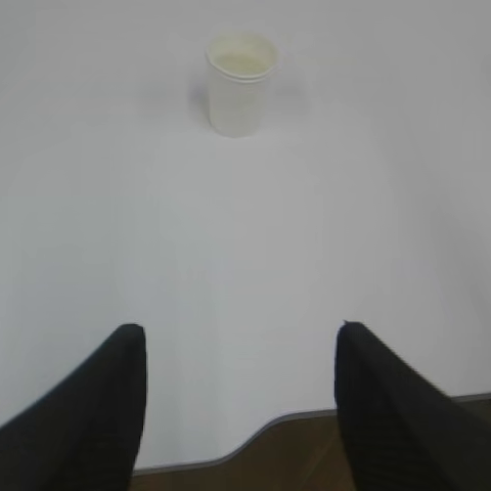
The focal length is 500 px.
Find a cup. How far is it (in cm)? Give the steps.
Location: (242, 58)
Endpoints: (241, 33), (241, 136)
Apparent size = 136 - 33 = 103 px
Actual size ~ 9.9 cm
Depth = focal length * actual size / apparent size = 500 * 9.9 / 103 = 48.1 cm
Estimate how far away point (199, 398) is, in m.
0.36
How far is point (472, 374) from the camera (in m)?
0.39
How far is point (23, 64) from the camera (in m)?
0.57
